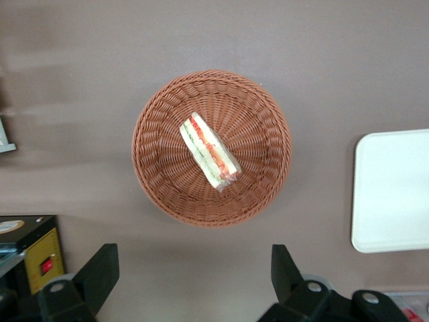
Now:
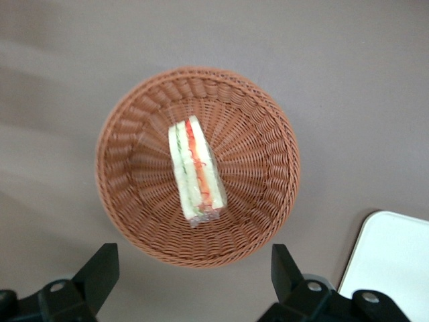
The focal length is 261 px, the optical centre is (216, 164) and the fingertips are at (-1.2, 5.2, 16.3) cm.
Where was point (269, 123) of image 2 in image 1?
[252, 98]
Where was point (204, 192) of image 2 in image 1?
[220, 165]
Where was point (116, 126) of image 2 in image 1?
[140, 140]
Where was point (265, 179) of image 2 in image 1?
[265, 141]
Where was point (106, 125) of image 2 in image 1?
[134, 141]
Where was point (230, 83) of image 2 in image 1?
[213, 78]
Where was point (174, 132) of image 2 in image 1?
[184, 129]
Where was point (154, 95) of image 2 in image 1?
[160, 107]
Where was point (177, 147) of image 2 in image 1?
[190, 139]
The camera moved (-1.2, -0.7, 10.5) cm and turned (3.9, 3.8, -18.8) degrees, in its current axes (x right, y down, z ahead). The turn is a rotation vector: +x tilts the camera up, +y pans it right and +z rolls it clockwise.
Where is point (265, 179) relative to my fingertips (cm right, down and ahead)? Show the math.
In image 1: (265, 141)
Lens distortion: small
Without the rotation = (265, 141) rotated by (-3.9, -3.8, 18.8) degrees = (249, 173)
Disparity in x = 249 - 265 = -16 px
Pixels from centre = 249 - 216 = 33 px
Depth = (focal length * move right - pixels from centre * move ahead) / disparity = (261 * (-1.2) - 33 * 10.5) / (-16) = (-313.2 - 346.5) / (-16) = -659.7 / (-16) = 41.2 cm
Right of the camera = (x - centre x) * depth / focal length = (265 - 216) * 41.2 / 261 = 7.7 cm
Down from the camera = (y - centre y) * depth / focal length = (179 - 164) * 41.2 / 261 = 2.4 cm
From the fingertips = (right, down, depth) - fingertips = (7.7, 2.4, 41.2) - (-1.2, 5.2, 16.3) = (8.9, -2.8, 24.9) cm
Between the fingers? no
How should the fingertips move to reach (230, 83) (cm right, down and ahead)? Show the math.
In image 1: (213, 78)
Lens distortion: small
Without the rotation = (213, 78) rotated by (-3.9, -3.8, 18.8) degrees = (221, 98)
Disparity in y = 98 - 83 = 15 px
Pixels from centre = 98 - 164 = -66 px
Depth = (focal length * move down - pixels from centre * move ahead) / disparity = (261 * (-0.7) - (-66) * 10.5) / 15 = (-182.7 - (-693)) / 15 = 510.3 / 15 = 34.0 cm
Right of the camera = (x - centre x) * depth / focal length = (230 - 216) * 34.0 / 261 = 1.8 cm
Down from the camera = (y - centre y) * depth / focal length = (83 - 164) * 34.0 / 261 = -10.6 cm
From the fingertips = (right, down, depth) - fingertips = (1.8, -10.6, 34.0) - (-1.2, 5.2, 16.3) = (3.0, -15.8, 17.7) cm
Between the fingers? no
